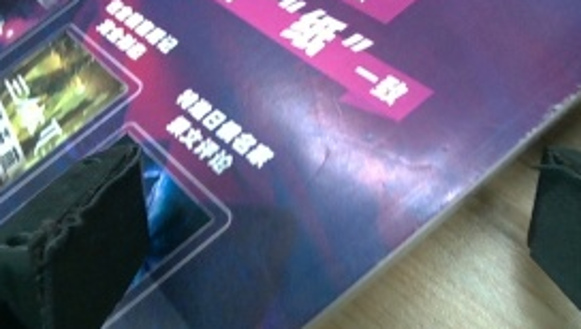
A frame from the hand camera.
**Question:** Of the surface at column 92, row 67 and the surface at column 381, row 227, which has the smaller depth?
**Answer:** The surface at column 381, row 227

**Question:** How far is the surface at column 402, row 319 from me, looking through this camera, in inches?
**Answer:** 4.5 in

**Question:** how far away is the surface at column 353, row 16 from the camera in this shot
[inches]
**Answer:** 4.1 in

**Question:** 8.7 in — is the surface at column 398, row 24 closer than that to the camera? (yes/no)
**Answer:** Yes

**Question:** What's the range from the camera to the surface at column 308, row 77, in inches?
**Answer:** 3.9 in

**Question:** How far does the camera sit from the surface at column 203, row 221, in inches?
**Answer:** 3.6 in

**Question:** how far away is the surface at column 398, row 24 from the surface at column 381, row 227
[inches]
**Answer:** 1.8 in

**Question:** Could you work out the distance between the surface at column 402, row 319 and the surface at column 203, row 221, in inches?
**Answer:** 2.2 in

